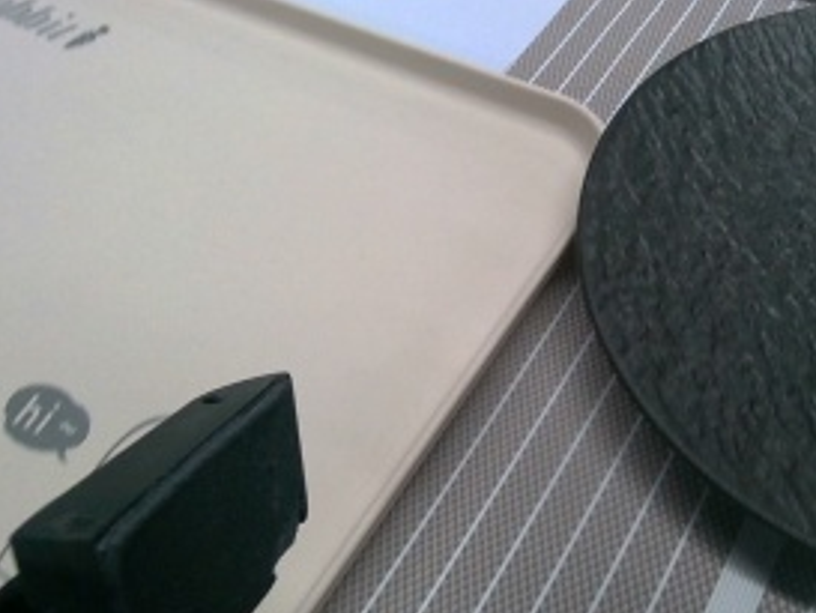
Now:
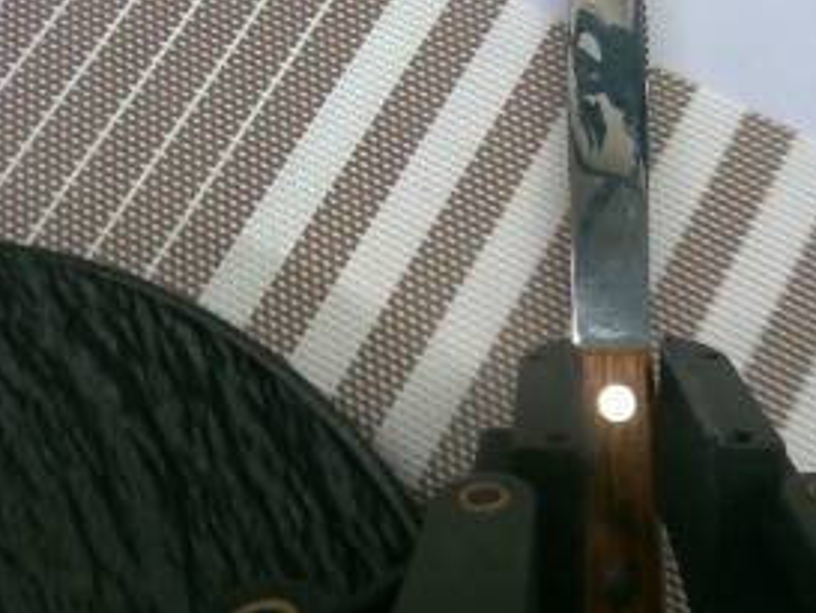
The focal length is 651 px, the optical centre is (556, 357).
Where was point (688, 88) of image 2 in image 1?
out of view
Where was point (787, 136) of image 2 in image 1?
out of view
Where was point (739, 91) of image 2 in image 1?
out of view
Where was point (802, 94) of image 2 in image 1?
out of view
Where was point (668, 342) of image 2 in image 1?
out of view
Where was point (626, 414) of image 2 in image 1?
out of view
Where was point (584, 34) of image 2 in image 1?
out of view
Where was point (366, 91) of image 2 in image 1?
out of view
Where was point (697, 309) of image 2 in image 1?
out of view
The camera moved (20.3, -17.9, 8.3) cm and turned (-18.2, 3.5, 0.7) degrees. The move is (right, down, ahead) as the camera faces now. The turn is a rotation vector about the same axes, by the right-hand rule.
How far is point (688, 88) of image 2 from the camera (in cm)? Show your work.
Same point in image 1: out of view, so can't triangulate
Estimated depth ≈ 13.6 cm
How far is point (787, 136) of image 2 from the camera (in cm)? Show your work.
Same point in image 1: out of view, so can't triangulate
Estimated depth ≈ 13.4 cm
